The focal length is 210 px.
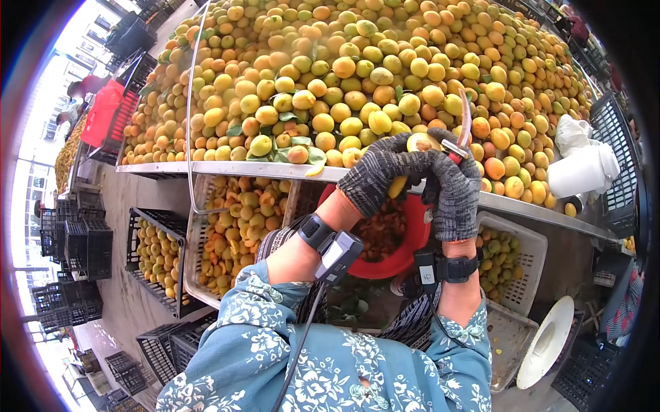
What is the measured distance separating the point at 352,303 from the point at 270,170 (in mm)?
600

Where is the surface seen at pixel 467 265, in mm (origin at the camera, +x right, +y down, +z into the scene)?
(184, 63, 233)

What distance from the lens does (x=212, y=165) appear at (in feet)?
1.281

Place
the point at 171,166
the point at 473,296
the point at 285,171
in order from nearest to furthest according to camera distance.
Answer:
1. the point at 473,296
2. the point at 285,171
3. the point at 171,166

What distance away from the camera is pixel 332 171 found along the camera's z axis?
0.356 metres

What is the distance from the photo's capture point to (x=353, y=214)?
272mm

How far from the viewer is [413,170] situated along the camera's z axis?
235mm

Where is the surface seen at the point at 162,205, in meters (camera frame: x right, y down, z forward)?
(-0.971, -0.078, 0.955)

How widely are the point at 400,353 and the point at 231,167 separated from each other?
0.454 meters

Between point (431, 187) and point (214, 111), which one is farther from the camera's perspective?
point (214, 111)

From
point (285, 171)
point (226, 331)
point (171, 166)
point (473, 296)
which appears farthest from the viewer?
point (171, 166)

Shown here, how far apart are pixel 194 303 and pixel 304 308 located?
0.666 m

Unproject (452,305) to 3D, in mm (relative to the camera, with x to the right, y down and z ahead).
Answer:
(181, 126, 252)

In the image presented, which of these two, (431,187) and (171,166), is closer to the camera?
(431,187)

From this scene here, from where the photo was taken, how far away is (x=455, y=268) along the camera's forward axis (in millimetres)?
243

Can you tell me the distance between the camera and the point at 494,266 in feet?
1.848

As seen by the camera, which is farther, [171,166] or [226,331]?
[171,166]

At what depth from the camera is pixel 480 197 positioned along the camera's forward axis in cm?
30.8

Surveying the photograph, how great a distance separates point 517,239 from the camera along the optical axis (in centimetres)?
54.5

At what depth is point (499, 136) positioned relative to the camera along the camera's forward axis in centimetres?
31.2

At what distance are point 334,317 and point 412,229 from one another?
44.8 cm

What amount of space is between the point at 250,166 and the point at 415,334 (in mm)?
451

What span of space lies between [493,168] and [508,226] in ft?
0.950
